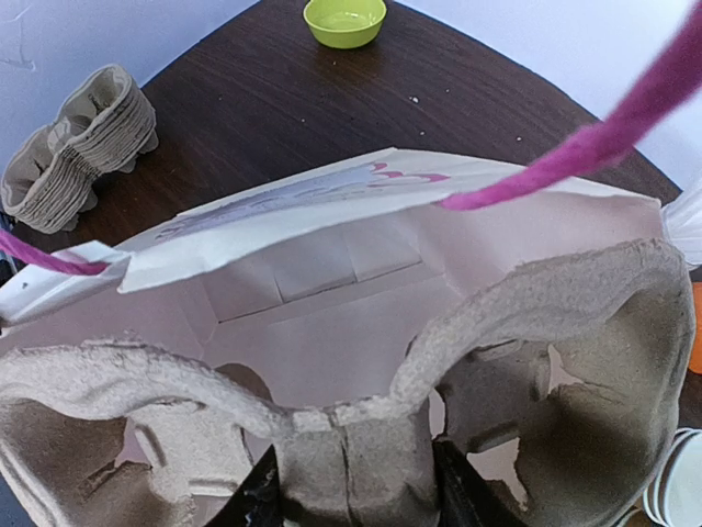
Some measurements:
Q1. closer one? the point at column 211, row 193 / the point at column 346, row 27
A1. point at column 211, row 193

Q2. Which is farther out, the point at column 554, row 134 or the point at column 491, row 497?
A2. point at column 554, row 134

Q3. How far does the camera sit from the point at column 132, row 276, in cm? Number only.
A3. 6.7

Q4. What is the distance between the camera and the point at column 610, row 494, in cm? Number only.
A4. 8.8

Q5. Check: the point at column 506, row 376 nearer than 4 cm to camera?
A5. no

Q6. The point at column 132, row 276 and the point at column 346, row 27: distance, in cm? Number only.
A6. 53.1

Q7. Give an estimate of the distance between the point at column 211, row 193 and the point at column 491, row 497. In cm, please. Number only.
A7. 41.0

